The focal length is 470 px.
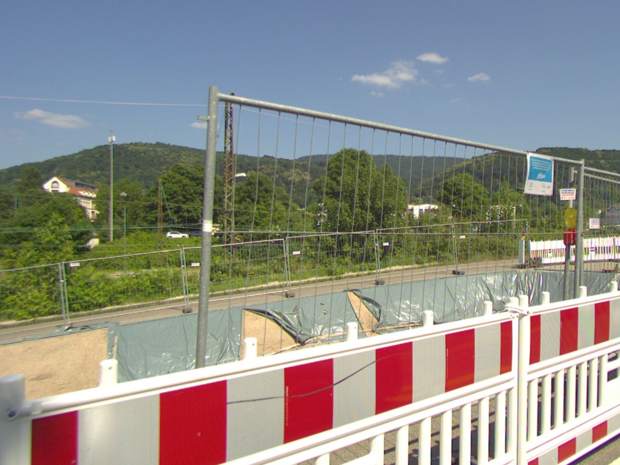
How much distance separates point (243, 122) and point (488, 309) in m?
16.7

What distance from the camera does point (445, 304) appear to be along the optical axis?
16.4 meters

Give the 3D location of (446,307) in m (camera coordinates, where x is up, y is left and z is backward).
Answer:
(-2.55, -4.79, -16.33)

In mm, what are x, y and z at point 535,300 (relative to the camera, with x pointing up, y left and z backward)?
(-2410, -8301, -16817)

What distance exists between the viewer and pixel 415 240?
83.4 ft

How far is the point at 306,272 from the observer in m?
22.3

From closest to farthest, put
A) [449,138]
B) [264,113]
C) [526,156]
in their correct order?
1. [264,113]
2. [449,138]
3. [526,156]

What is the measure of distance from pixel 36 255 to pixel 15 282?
1201 mm

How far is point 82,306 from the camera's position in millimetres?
19470

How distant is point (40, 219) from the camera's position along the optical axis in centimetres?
8383

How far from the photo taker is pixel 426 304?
53.3 feet

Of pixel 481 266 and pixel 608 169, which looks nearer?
pixel 608 169

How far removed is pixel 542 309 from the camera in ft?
52.9

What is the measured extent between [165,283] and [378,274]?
906cm

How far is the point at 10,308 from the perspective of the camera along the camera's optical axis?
18.9m

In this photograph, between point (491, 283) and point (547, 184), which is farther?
point (491, 283)

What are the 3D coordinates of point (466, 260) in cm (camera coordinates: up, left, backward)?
(-137, -774, -2280)

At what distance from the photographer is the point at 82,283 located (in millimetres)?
19739

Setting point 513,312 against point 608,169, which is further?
point 513,312

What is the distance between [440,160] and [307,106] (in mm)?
949

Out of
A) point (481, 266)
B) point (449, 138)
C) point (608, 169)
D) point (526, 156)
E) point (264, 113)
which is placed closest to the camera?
point (264, 113)

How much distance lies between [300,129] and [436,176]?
1.02 meters

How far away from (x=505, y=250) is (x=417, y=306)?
10.0 meters
